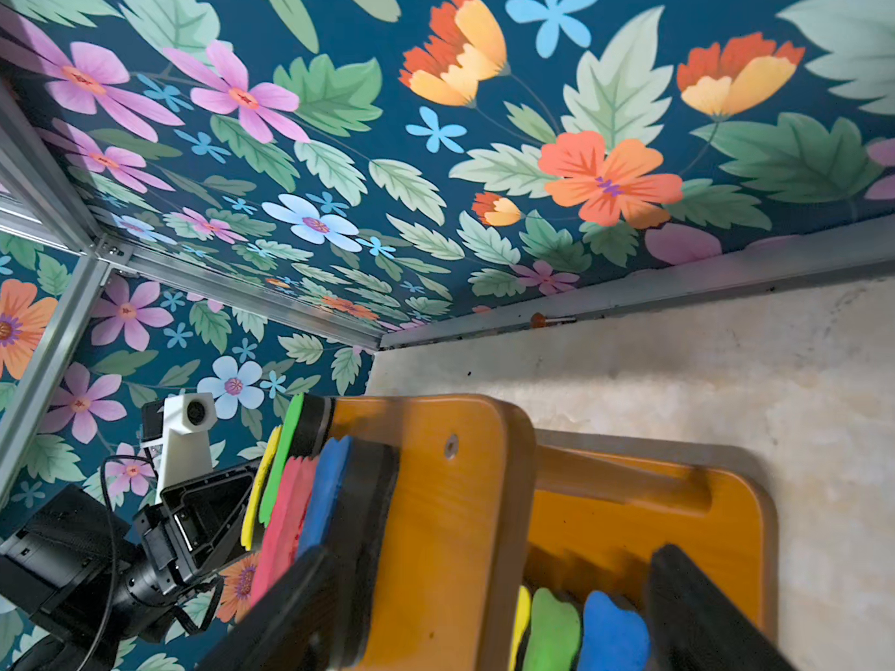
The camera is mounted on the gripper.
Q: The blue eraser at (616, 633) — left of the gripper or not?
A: No.
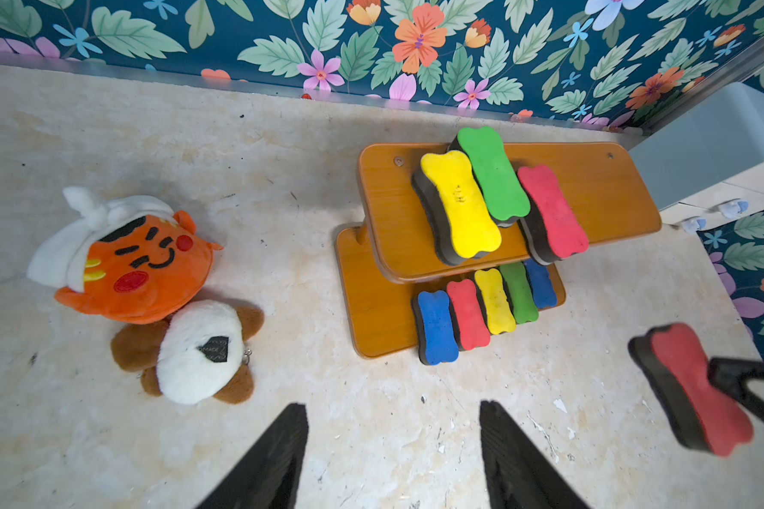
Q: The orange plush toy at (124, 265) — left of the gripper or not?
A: Yes.
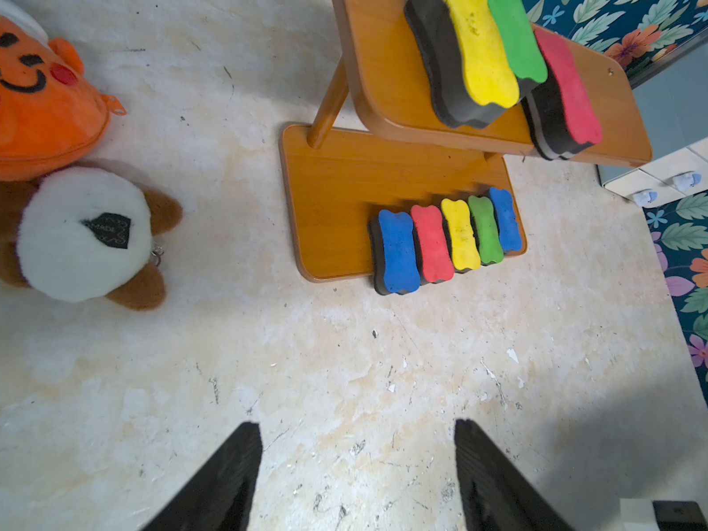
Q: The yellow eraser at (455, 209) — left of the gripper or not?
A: No.
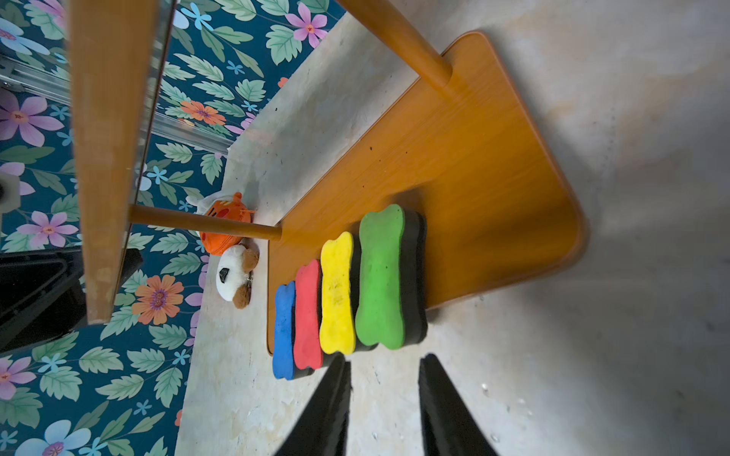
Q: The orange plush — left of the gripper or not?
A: Yes.
